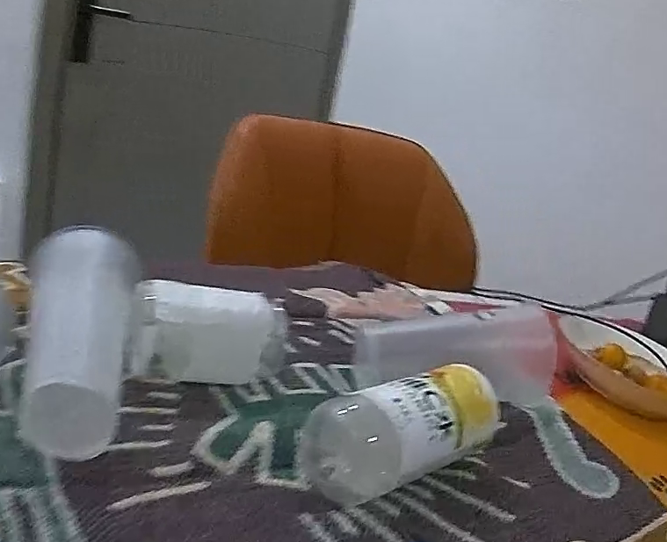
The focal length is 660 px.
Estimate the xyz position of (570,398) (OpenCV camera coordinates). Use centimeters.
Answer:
(24.2, 11.7, 62.0)

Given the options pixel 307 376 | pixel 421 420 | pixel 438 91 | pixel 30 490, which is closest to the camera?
pixel 30 490

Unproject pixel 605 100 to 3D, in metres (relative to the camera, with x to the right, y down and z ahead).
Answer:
(0.513, -0.329, 1.121)

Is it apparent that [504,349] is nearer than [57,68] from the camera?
Yes

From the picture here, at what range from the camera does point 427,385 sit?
38.8 centimetres

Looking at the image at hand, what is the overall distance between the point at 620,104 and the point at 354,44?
978mm

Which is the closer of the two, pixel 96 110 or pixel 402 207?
pixel 402 207

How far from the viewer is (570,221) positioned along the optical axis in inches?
47.28

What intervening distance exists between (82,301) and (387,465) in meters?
0.205

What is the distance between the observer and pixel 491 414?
407 mm

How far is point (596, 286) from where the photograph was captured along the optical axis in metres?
1.140

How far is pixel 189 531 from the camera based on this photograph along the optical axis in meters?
0.303

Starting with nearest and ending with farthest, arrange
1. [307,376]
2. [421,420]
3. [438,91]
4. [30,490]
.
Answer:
[30,490]
[421,420]
[307,376]
[438,91]

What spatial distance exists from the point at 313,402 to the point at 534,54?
1.082m

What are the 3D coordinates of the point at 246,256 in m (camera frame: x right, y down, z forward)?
(-0.117, -0.019, 0.884)

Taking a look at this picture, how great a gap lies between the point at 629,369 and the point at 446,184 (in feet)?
1.614

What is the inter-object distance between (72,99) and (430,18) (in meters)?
0.955

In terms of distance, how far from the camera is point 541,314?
49.9cm

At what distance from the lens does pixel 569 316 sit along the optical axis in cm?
74.3

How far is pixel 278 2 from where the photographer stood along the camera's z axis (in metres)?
1.797

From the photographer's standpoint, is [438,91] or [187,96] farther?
[187,96]

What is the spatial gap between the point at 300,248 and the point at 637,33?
0.741 m

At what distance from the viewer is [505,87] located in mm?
1358
